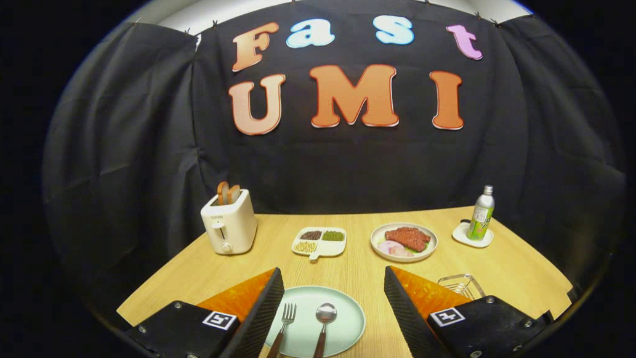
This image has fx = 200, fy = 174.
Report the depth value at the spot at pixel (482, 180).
73.7 cm
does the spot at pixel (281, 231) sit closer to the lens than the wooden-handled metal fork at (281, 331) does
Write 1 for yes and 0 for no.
0
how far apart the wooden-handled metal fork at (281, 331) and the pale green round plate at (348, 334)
11.7 cm
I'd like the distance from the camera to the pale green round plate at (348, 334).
23.6 cm
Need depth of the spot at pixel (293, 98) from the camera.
80.2 cm
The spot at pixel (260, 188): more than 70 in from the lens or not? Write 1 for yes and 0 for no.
0
